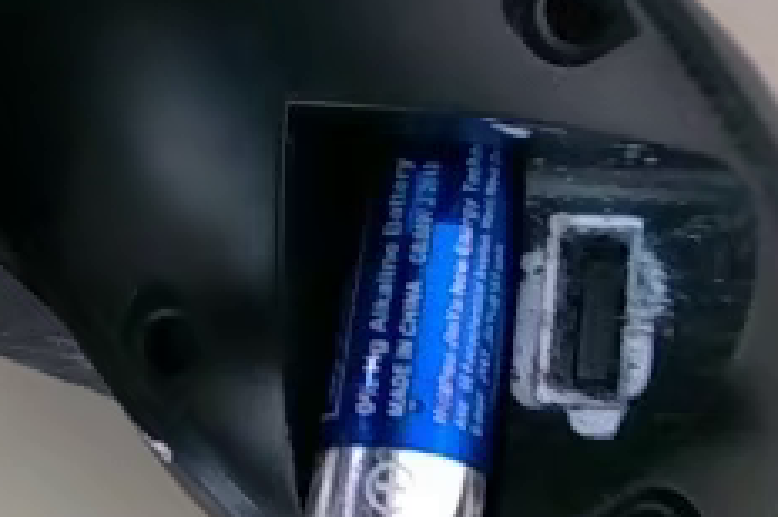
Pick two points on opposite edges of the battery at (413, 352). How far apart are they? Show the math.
Physical span ~ 1.4 cm
Endpoints: (341, 343), (500, 363)
Span in the image = sqrt((500 - 341)**2 + (363 - 343)**2) = 160 px
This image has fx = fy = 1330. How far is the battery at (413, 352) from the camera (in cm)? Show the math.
Depth = focal length * physical span / span in the image = 1330 * 1.4 / 160 = 11.6 cm
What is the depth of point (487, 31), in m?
0.11
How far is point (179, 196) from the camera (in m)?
0.12
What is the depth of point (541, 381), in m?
0.12
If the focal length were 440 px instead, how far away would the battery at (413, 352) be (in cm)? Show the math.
Depth = focal length * physical span / span in the image = 440 * 1.4 / 160 = 3.9 cm
